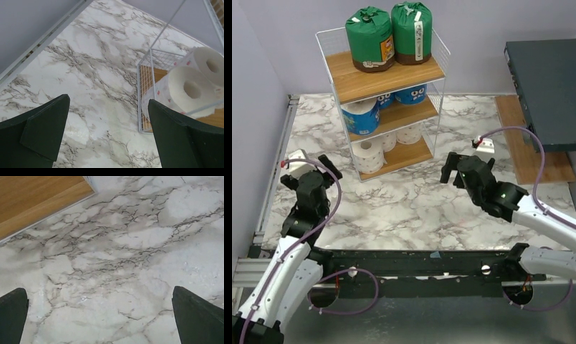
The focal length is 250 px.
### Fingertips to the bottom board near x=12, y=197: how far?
about 0.282 m

